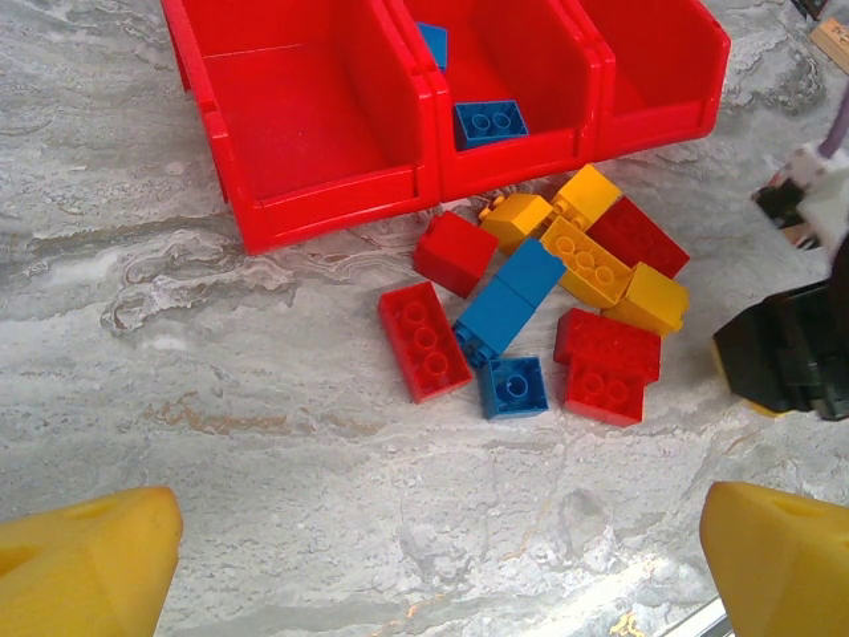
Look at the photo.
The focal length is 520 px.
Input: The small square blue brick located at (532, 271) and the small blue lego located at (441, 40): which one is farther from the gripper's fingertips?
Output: The small blue lego
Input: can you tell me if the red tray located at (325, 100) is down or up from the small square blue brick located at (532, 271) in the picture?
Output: Up
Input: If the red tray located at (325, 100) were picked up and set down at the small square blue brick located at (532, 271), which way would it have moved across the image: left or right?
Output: Right
